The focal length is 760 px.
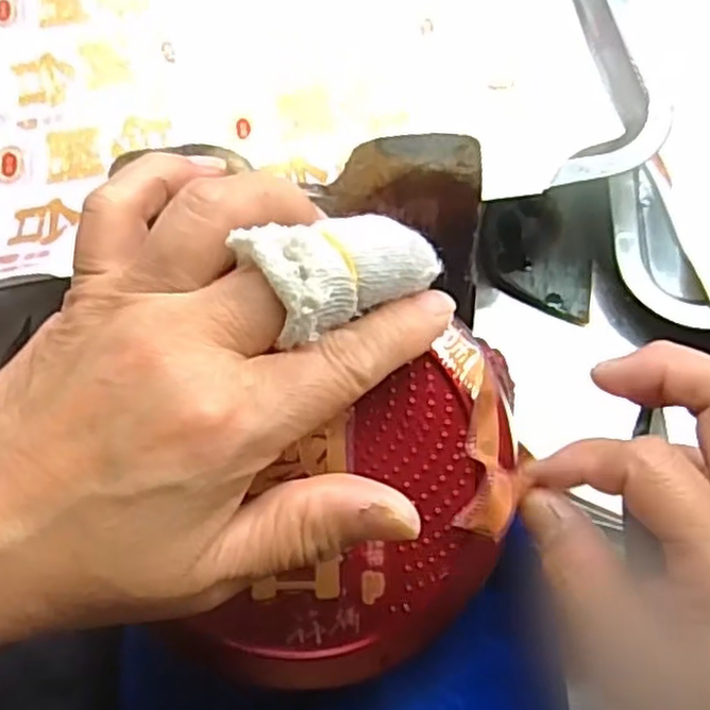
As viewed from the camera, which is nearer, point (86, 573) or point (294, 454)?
point (86, 573)

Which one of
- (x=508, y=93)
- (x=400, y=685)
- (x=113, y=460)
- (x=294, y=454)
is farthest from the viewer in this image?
(x=508, y=93)

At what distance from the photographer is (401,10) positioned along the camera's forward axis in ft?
1.28

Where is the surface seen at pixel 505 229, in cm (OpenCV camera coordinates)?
(7.5, -6.3, 38.2)

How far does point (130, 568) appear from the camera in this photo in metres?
0.18

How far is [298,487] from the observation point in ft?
0.64

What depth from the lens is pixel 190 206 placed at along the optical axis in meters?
0.19

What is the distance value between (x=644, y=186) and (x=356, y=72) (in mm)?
159

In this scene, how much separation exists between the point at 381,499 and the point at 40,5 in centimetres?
33.0

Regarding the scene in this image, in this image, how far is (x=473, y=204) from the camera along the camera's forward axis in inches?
10.05

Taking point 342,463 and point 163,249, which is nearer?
point 163,249

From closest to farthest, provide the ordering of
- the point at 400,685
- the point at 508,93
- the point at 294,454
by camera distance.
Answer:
1. the point at 294,454
2. the point at 400,685
3. the point at 508,93

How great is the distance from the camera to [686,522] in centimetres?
20.7

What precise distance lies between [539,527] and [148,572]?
122 mm

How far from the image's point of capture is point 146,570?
18.2cm

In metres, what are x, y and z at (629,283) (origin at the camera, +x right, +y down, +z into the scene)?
(0.130, -0.034, 0.361)

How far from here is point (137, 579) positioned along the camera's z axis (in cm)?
18.2

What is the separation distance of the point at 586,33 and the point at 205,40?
186 mm

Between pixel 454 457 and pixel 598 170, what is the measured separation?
15.8 centimetres

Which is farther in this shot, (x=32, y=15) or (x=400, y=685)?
(x=32, y=15)

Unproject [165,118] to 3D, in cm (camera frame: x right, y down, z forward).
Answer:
(-9.0, -11.2, 36.4)

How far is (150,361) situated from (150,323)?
0.01 metres

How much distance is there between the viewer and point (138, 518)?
7.06 inches
